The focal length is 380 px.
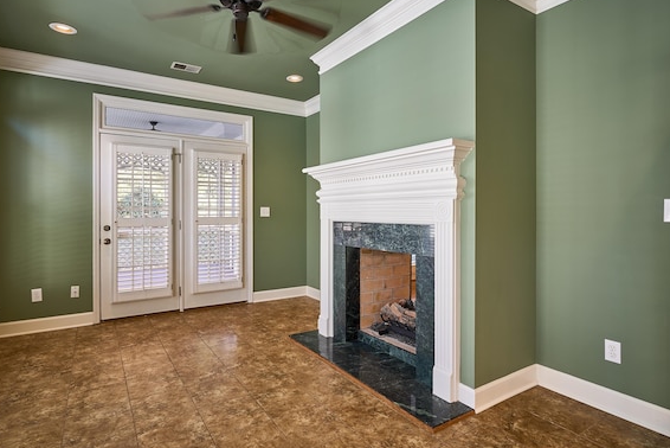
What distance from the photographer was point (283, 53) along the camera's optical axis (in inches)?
142

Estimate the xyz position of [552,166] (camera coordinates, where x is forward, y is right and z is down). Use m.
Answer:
(2.64, 1.47, -0.39)

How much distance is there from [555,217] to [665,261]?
63 cm

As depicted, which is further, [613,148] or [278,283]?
[278,283]

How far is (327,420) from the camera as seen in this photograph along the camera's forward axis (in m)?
2.23

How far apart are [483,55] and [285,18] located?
4.05 ft

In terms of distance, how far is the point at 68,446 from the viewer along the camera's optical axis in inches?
77.3

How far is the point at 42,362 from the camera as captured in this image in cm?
304

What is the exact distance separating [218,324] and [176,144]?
215cm

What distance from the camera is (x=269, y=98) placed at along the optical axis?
504 cm

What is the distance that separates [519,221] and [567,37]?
4.06 feet

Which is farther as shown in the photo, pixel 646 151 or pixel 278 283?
pixel 278 283

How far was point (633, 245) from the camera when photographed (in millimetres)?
2271

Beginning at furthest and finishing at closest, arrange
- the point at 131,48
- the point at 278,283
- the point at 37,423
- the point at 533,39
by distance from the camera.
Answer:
1. the point at 278,283
2. the point at 131,48
3. the point at 533,39
4. the point at 37,423

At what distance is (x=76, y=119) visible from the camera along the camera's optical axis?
3.92 m

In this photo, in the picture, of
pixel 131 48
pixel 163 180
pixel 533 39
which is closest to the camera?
pixel 533 39

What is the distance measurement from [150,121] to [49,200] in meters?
1.35

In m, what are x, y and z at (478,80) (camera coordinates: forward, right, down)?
(2.38, 0.88, -0.89)

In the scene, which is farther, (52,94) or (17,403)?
(52,94)

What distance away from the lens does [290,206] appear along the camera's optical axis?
5.35 metres

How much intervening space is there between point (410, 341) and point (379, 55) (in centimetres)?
233

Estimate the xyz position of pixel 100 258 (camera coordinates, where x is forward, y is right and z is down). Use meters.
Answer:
(4.06, -2.54, 0.38)

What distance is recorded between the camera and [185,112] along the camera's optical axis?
14.9 ft
